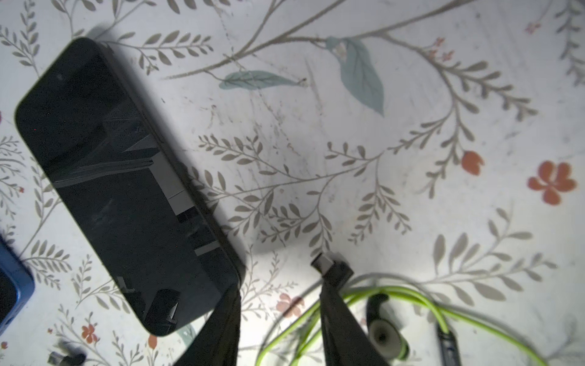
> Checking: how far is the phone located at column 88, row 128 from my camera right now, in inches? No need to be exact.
4 in
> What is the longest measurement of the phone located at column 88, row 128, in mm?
149 mm
